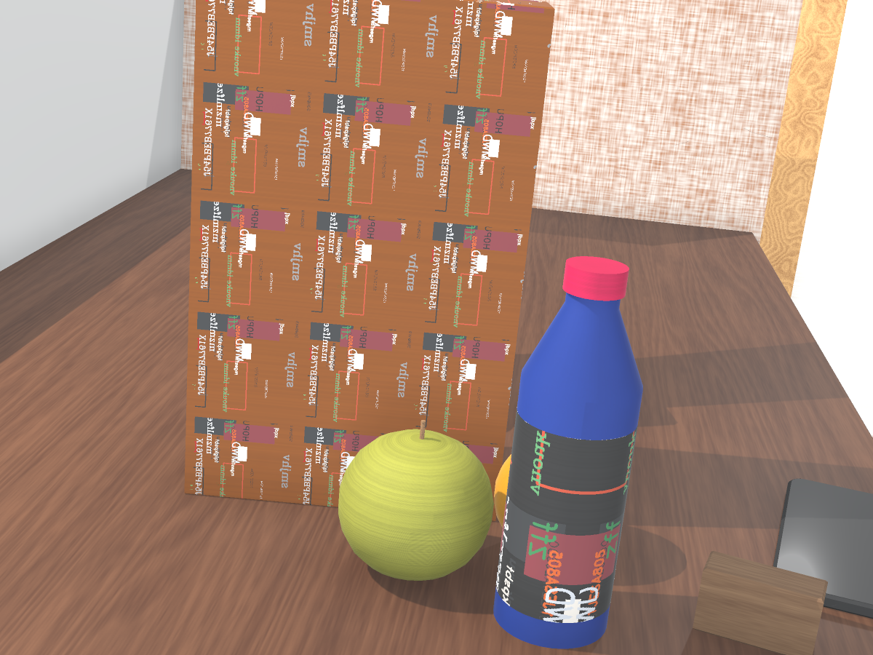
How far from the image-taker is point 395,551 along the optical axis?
0.613m

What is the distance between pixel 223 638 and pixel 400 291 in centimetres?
21.3

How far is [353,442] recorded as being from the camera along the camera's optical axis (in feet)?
2.317

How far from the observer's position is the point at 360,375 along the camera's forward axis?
2.272 feet

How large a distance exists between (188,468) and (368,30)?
0.913ft

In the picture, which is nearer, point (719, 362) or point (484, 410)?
point (484, 410)

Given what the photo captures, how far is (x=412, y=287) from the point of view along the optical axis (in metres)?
0.675

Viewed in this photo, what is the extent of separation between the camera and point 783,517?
29.31 inches

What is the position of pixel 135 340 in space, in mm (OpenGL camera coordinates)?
(-242, -11, -962)

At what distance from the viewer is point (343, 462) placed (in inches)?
27.97

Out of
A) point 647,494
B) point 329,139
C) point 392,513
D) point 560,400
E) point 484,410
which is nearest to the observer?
point 560,400

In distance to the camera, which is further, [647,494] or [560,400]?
[647,494]

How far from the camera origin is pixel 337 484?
0.715 meters

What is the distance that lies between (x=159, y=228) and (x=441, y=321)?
2.282 ft

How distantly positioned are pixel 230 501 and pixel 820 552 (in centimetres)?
35.1

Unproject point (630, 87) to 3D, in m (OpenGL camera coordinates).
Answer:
(0.244, 0.302, -1.503)

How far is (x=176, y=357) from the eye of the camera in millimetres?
935

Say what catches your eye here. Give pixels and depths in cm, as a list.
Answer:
- box [356,232]: 66.6 cm
- bottle [570,466]: 56.7 cm
